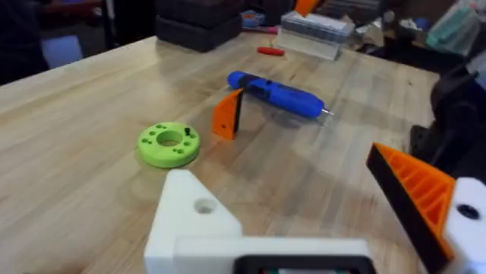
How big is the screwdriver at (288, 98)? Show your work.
Real size ≈ 22.9 cm
Edge pixels: (227, 78), (332, 113)
Size in pixels = √((332 - 227)² + (113 - 78)²) = 111 px
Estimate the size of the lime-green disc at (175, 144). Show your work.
Real size ≈ 8.7 cm
Edge pixels: (137, 144), (199, 144)
Size in pixels = 199 - 137 = 62 px
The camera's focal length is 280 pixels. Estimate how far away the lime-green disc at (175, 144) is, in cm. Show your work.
Depth = focal length · real size / size in pixels = 280 · 8.7 / 62 = 39.3 cm
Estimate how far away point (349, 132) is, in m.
0.517
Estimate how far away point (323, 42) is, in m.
0.787
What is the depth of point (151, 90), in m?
0.553
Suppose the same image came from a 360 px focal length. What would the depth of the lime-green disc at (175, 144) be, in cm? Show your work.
Depth = focal length · real size / size in pixels = 360 · 8.7 / 62 = 50.5 cm
